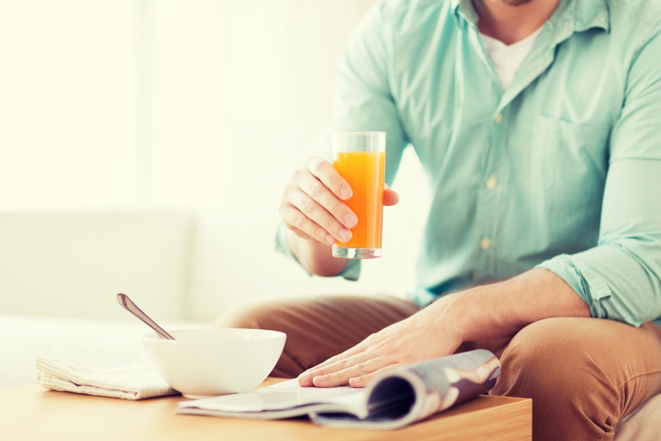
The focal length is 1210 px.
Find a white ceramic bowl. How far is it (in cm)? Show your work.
Pixel: (215, 358)
Edge pixels: (152, 361), (280, 355)
Apparent span = √((280 - 152)² + (361 - 355)²) = 128 px
Physical span ≈ 13.3 cm
Distance = focal length · physical span / apparent span = 1210 · 13.3 / 128 = 125.7 cm
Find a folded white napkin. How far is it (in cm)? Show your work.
Pixel: (102, 380)
Edge pixels: (37, 373), (178, 393)
Apparent span = √((178 - 37)² + (393 - 373)²) = 142 px
Physical span ≈ 15.7 cm
Distance = focal length · physical span / apparent span = 1210 · 15.7 / 142 = 133.8 cm
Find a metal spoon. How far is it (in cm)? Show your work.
Pixel: (141, 315)
Edge pixels: (117, 295), (173, 339)
Apparent span = √((173 - 117)² + (339 - 295)²) = 71 px
Physical span ≈ 7.8 cm
Distance = focal length · physical span / apparent span = 1210 · 7.8 / 71 = 132.9 cm
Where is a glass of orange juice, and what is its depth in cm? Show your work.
Pixel: (364, 187)
Edge pixels: (360, 132), (364, 257)
Apparent span = √((364 - 360)² + (257 - 132)²) = 125 px
Physical span ≈ 15.3 cm
Distance = focal length · physical span / apparent span = 1210 · 15.3 / 125 = 148.1 cm
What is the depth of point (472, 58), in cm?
185.9
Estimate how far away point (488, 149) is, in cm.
182.1
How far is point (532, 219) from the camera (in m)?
1.795
